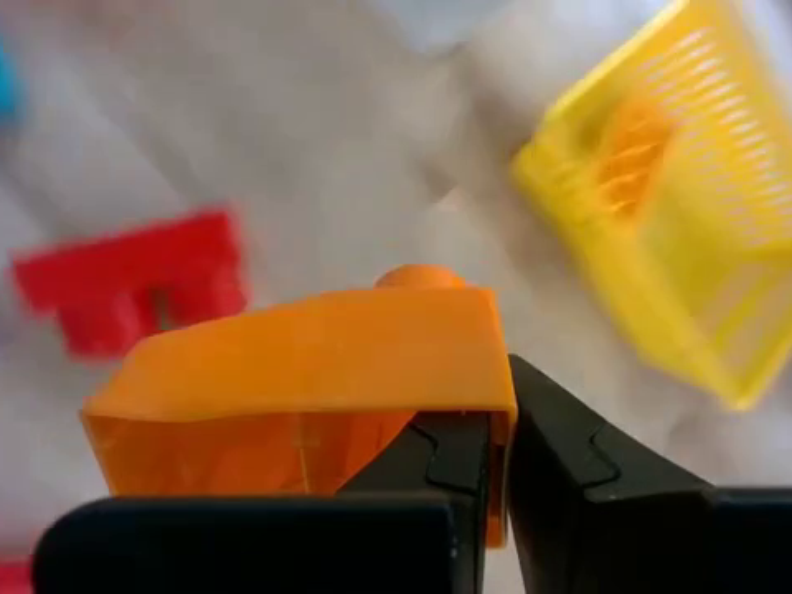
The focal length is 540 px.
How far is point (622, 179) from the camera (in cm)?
23.8
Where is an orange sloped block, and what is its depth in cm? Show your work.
Position in the image: (256, 403)
Edges: (93, 444), (506, 354)
Span in the image = √((506 − 93)² + (444 − 354)²) = 423 px
Actual span ≈ 6.7 cm
Distance = focal length × actual span / span in the image = 540 × 6.7 / 423 = 8.6 cm
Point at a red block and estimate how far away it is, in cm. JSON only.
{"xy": [94, 281], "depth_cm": 15.9}
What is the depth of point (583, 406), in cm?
8.1
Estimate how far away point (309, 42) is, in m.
0.21
